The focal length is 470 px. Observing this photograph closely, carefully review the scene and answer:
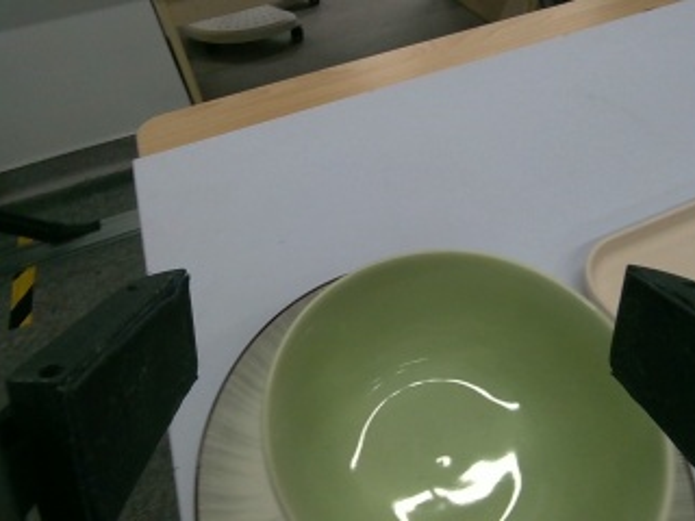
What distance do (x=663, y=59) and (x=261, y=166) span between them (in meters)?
0.354

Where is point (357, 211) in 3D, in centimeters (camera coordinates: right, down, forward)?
(0.6, -3.2, 30.6)

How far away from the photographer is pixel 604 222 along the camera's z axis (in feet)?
0.924

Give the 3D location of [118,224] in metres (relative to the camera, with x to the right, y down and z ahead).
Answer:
(-0.598, -0.094, 1.236)

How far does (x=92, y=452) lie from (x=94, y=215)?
1.373 m

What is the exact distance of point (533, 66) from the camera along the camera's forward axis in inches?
16.04

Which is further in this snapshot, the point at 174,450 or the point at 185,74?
the point at 185,74

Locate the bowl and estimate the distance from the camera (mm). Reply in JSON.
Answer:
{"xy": [459, 380], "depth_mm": 209}

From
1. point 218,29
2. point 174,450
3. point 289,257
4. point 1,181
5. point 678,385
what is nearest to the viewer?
point 678,385

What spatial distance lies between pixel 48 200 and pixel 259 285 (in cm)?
132.7

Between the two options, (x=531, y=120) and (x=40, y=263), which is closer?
(x=531, y=120)

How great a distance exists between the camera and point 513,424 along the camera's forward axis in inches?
7.72

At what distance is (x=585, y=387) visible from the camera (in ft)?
0.560

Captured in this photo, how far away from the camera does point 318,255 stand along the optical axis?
0.933 ft

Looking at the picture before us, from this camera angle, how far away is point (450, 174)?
12.71 inches

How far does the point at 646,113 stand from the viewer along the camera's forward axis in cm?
34.9

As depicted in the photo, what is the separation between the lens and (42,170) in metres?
1.302

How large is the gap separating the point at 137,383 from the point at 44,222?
1319 millimetres
